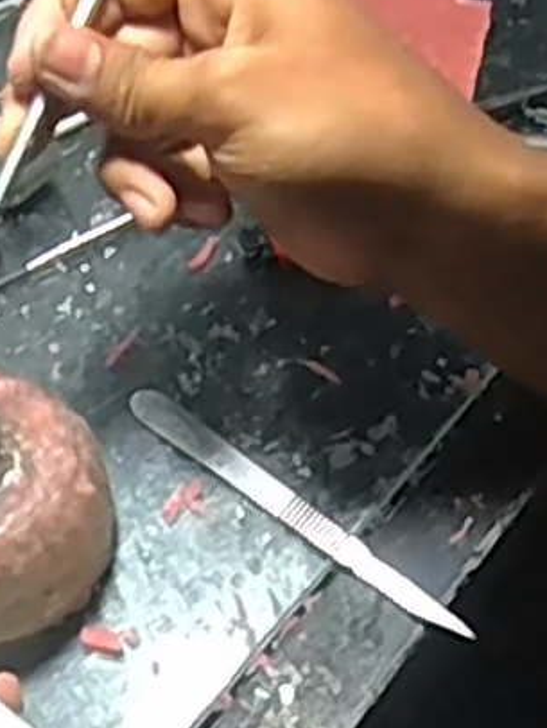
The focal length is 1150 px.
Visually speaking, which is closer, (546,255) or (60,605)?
(546,255)

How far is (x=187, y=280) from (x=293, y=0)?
15.7 centimetres

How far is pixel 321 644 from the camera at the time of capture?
14.01 inches

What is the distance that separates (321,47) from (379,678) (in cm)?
18.4

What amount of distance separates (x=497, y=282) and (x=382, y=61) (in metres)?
0.071

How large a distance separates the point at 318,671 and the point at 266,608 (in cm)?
2.5

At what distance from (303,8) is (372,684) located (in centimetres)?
19.6

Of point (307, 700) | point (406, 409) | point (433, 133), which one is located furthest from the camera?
point (406, 409)

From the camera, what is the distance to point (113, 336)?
0.427m

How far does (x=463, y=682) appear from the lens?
0.624 metres

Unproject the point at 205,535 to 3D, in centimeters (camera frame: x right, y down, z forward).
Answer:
(-2.2, 5.5, 37.7)

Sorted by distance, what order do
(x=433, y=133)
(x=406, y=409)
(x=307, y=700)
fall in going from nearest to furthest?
(x=433, y=133) < (x=307, y=700) < (x=406, y=409)

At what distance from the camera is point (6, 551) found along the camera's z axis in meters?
0.327

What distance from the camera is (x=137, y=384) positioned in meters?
0.412

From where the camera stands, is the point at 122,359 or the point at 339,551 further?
the point at 122,359

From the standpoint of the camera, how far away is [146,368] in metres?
0.416

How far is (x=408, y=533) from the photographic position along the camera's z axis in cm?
37.7

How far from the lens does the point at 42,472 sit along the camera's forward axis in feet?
1.102

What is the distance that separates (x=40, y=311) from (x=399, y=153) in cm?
18.9

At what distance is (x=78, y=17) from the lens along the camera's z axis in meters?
0.314

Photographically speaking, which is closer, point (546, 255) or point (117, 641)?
point (546, 255)

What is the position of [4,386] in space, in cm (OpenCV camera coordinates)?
(-8.2, 0.7, 35.4)

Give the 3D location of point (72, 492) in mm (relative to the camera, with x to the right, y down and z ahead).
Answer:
(-58, 37, 339)
